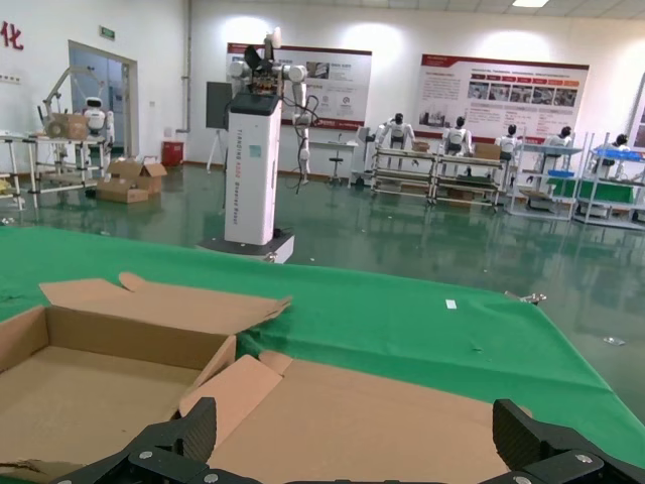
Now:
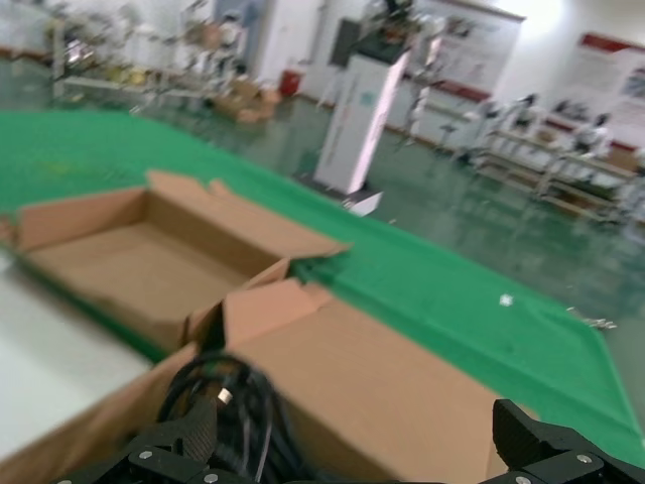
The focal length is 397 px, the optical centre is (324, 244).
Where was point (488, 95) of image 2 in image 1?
[361, 122]
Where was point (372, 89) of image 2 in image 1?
[257, 141]
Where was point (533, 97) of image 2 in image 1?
[399, 116]
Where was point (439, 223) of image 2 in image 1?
[356, 248]
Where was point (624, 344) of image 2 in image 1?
[545, 307]
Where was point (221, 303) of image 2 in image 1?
[177, 410]
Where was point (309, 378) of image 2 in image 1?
[303, 462]
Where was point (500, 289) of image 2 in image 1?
[440, 295]
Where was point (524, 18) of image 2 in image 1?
[370, 52]
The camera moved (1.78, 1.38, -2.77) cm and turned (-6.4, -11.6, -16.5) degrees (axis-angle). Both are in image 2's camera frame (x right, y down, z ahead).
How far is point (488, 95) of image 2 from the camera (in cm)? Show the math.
In image 1: (361, 122)
Lens distortion: small
Without the rotation = (361, 122) rotated by (6.4, 11.6, 16.5) degrees = (491, 94)
Disparity in x = 491 - 488 = 3 px, too small to triangulate
Depth ~ 573.0 cm
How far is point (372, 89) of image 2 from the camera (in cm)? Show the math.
In image 1: (257, 141)
Lens distortion: small
Without the rotation = (257, 141) rotated by (6.4, 11.6, 16.5) degrees = (375, 89)
Disparity in x = 375 - 372 = 3 px, too small to triangulate
Depth ~ 239.3 cm
